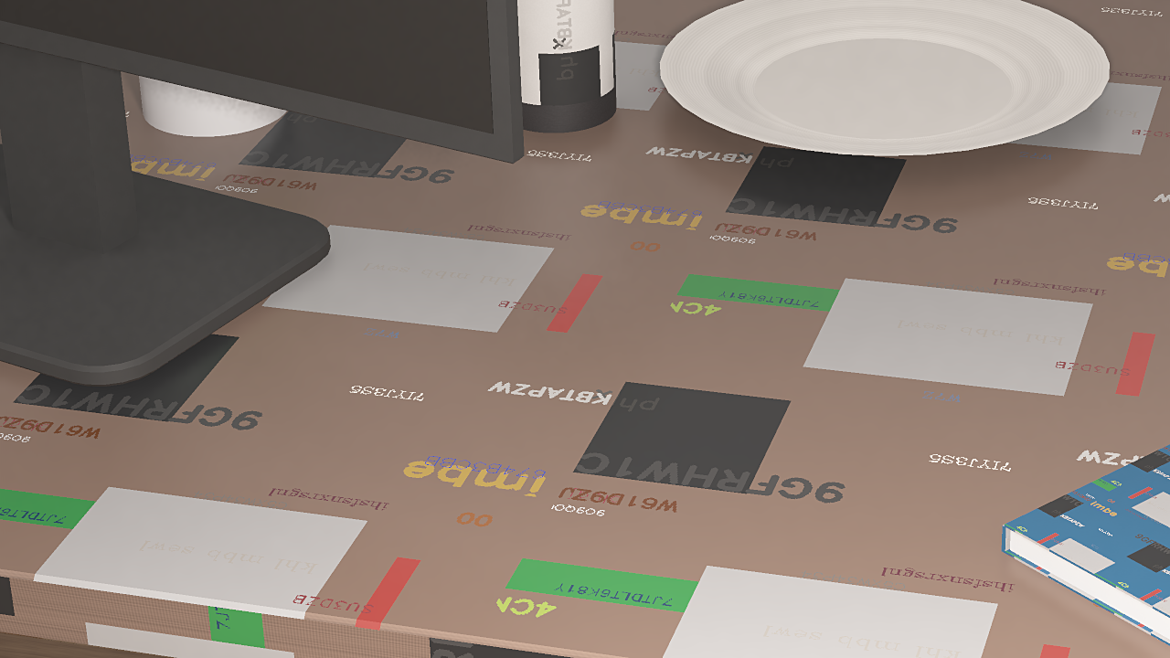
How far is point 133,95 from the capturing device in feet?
5.08

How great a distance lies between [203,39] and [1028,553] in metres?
0.41

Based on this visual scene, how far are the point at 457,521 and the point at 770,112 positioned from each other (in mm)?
405

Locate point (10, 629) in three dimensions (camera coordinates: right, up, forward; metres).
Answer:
(-0.223, -0.117, 1.150)

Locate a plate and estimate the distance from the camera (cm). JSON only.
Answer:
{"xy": [885, 73], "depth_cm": 153.3}

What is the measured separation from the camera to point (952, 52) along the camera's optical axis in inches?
61.22

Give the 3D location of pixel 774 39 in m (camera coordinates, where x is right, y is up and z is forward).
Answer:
(0.100, 0.153, 1.567)

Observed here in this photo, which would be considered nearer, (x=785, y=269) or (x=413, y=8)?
(x=413, y=8)

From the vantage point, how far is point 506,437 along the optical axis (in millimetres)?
1218

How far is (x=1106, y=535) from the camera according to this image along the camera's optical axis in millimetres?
1113

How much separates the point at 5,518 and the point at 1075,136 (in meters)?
0.58

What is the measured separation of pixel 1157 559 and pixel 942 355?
0.20 metres

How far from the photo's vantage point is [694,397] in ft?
4.08

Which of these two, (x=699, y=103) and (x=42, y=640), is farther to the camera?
(x=42, y=640)

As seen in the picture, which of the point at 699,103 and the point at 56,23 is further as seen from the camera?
the point at 699,103

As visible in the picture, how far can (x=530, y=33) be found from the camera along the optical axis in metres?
1.47

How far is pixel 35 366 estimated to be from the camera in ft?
4.19

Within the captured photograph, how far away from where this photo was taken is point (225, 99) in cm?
149.1
